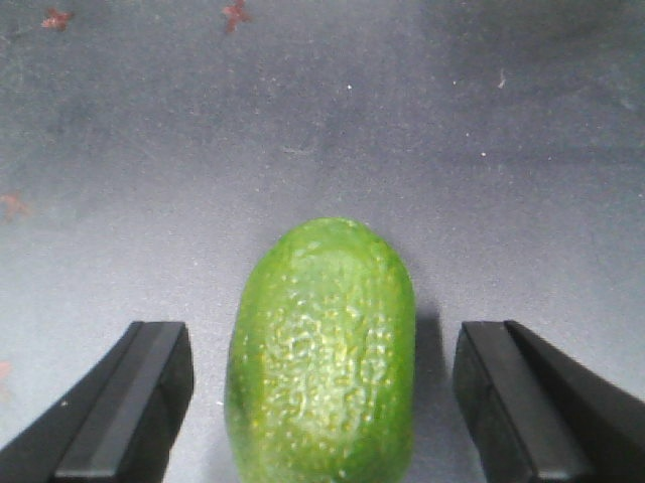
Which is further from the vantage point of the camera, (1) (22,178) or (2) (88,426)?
(1) (22,178)

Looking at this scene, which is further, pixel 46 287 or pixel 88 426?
pixel 46 287

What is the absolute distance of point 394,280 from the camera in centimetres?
13.2

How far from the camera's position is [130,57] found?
18.1 centimetres

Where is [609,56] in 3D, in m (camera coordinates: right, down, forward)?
(0.097, -0.057, 0.172)

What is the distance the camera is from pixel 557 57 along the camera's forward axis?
17.2cm

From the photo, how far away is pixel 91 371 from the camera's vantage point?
0.095m

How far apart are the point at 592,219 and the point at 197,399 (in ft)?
0.449

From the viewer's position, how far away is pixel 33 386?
158 mm

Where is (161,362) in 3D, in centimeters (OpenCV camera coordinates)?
(-3.1, 2.7, 9.7)

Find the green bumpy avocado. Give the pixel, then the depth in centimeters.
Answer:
(323, 352), 11.8 centimeters

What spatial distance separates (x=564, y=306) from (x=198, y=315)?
4.41 inches

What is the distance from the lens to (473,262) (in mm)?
156

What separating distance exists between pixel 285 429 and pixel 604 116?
141 millimetres

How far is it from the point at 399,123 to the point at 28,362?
144 mm

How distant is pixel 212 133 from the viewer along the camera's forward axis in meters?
0.181

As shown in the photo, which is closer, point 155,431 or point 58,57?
point 155,431

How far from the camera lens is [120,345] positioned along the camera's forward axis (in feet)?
0.338
